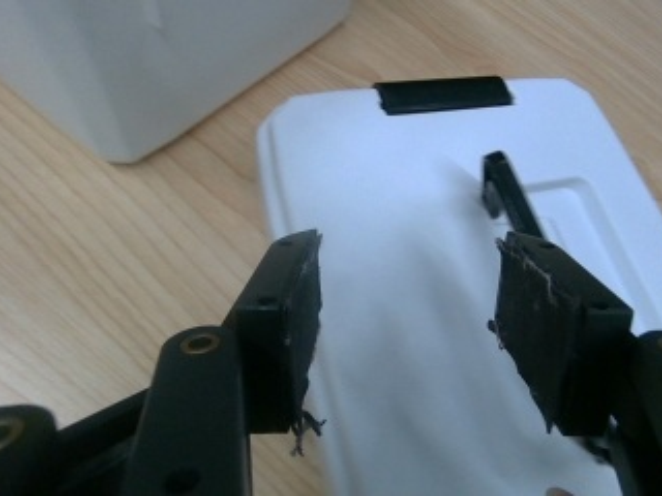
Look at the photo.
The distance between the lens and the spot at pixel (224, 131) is 212 mm.
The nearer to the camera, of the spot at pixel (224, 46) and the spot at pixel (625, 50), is the spot at pixel (224, 46).
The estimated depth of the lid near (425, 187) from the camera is 184 mm.
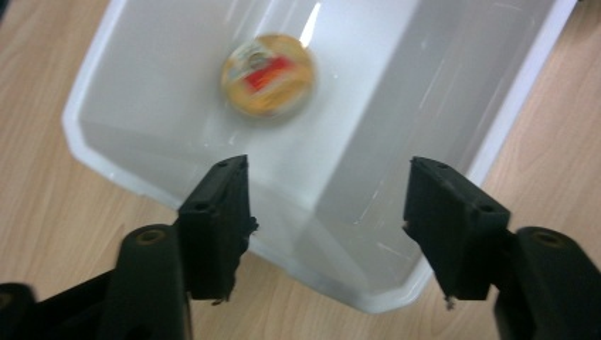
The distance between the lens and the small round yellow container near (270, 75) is 238 mm.
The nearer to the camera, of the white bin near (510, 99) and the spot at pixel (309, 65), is the white bin near (510, 99).
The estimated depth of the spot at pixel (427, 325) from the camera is 247 mm.
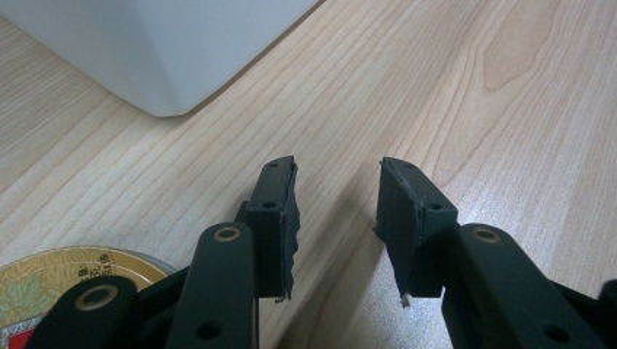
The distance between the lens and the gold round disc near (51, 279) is 74 mm.
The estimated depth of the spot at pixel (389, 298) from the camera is 101 mm.
